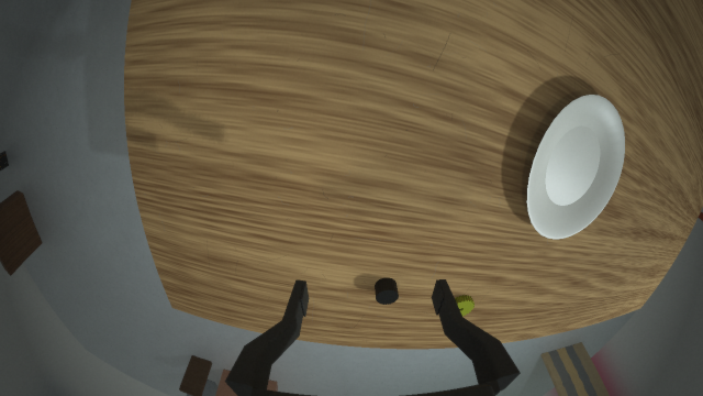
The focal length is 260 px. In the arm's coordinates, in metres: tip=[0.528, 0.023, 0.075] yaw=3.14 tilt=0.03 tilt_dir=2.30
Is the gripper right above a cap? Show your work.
Cap: pixel (386, 290)
Going straight down, the gripper lands at: (362, 193)
Error right in the picture ≈ 0.028 m
Error up in the picture ≈ -0.112 m
Picture right, in the arm's axes = (cos(yaw), sin(yaw)) = (cos(3.14), sin(3.14)) = (-1.000, 0.002)
Picture up, in the arm's axes = (-sin(yaw), cos(yaw)) = (-0.002, -1.000)
Move = error right × picture right + error up × picture up = 0.028 × (-1.000, 0.002) + (-0.112) × (-0.002, -1.000) = (-0.028, 0.112) m
Target = tip + move = (0.528, 0.023) + (-0.028, 0.112) = (0.500, 0.135) m
Length of the move = √((-0.028)² + 0.112²) = 0.115 m
Lined up (within 0.02 m)? 0.115 ≥ 0.02, so no
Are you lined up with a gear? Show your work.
Gear: pixel (465, 304)
Going straight down, the gripper lands at: (362, 193)
Error right in the picture ≈ 0.144 m
Error up in the picture ≈ -0.163 m
Picture right, in the arm's axes = (cos(yaw), sin(yaw)) = (cos(3.14), sin(3.14)) = (-1.000, 0.002)
Picture up, in the arm's axes = (-sin(yaw), cos(yaw)) = (-0.002, -1.000)
Move = error right × picture right + error up × picture up = 0.144 × (-1.000, 0.002) + (-0.163) × (-0.002, -1.000) = (-0.144, 0.163) m
Target = tip + move = (0.528, 0.023) + (-0.144, 0.163) = (0.384, 0.186) m
Length of the move = √((-0.144)² + 0.163²) = 0.217 m
Lined up (within 0.02 m)? 0.217 ≥ 0.02, so no
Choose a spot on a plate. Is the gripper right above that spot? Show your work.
Plate: pixel (576, 167)
Going straight down, the gripper lands at: (362, 193)
Error right in the picture ≈ 0.254 m
Error up in the picture ≈ 0.036 m
Picture right, in the arm's axes = (cos(yaw), sin(yaw)) = (cos(3.14), sin(3.14)) = (-1.000, 0.002)
Picture up, in the arm's axes = (-sin(yaw), cos(yaw)) = (-0.002, -1.000)
Move = error right × picture right + error up × picture up = 0.254 × (-1.000, 0.002) + 0.036 × (-0.002, -1.000) = (-0.254, -0.035) m
Target = tip + move = (0.528, 0.023) + (-0.254, -0.035) = (0.274, -0.012) m
Length of the move = √((-0.254)² + (-0.035)²) = 0.256 m
Lined up (within 0.02 m)? 0.256 ≥ 0.02, so no
